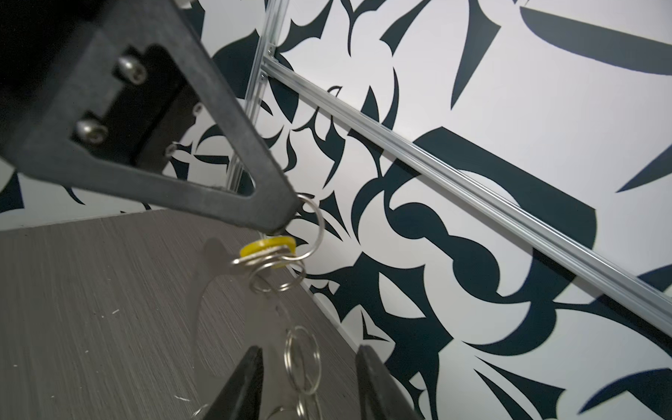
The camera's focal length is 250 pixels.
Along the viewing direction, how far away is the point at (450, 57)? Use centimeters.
Maybe 43 centimeters.
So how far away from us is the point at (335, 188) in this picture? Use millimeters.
Estimated at 607 millimeters.
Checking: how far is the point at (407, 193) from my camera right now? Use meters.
Somewhere near 0.51 meters.
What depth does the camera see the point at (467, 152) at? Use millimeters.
438 millimeters from the camera.
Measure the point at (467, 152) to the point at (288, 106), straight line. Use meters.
Looks like 0.44 meters.
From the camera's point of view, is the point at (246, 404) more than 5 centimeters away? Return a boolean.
true
